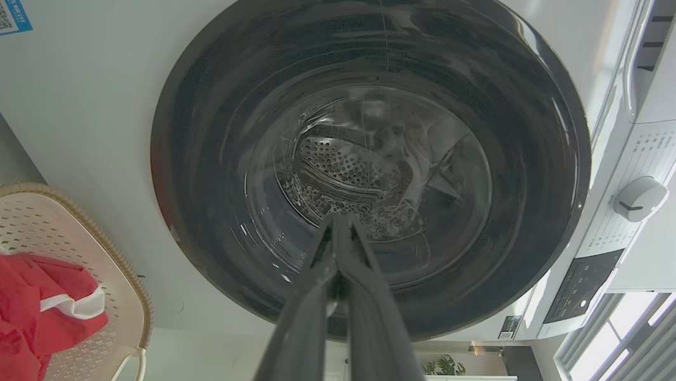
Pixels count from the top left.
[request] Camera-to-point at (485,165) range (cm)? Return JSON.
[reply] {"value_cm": 34.5}
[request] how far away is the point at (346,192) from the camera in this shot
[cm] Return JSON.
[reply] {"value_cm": 42.0}
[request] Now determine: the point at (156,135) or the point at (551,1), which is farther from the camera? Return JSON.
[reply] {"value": "point at (156,135)"}
